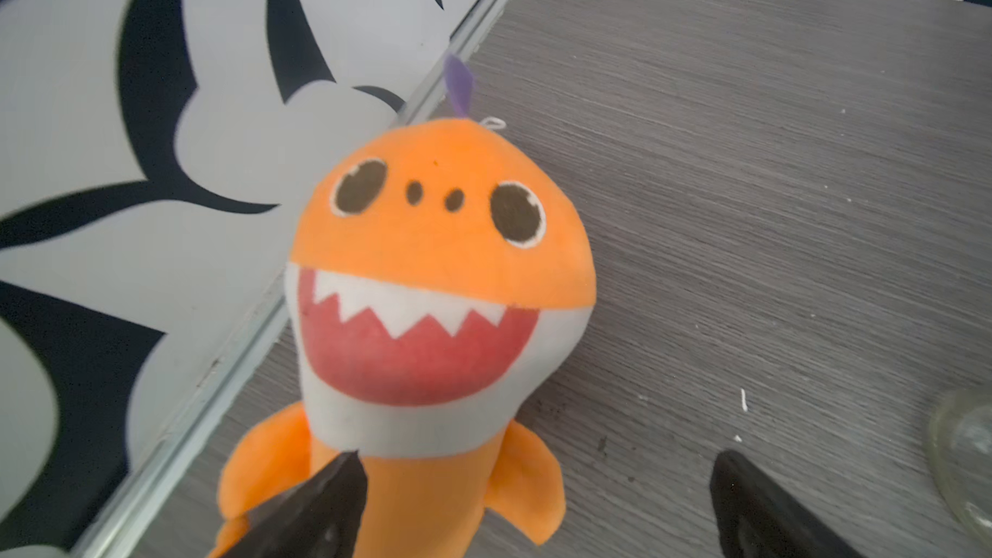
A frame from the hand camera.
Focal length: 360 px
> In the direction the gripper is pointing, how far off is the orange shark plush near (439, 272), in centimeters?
~3.5 centimeters
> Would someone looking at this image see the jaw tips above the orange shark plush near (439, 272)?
No
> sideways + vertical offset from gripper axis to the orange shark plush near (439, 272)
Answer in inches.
Left 1.1 inches, up 1.5 inches
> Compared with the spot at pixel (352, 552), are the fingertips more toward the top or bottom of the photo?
Top
